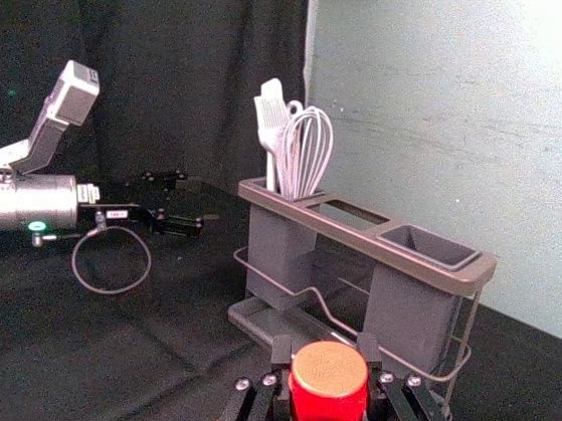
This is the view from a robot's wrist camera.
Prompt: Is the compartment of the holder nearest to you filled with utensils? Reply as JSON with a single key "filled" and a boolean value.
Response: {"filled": false}

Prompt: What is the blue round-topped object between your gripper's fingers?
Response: It's red with an orange top, not blue.

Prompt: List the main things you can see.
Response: Utensil caddy, whisk, other pale utensils, red object with orange top, robot arm, gripper fingers, black cloth, pale wall.

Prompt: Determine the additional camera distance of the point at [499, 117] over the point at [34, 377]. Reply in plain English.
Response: 35.3 centimetres more distance.

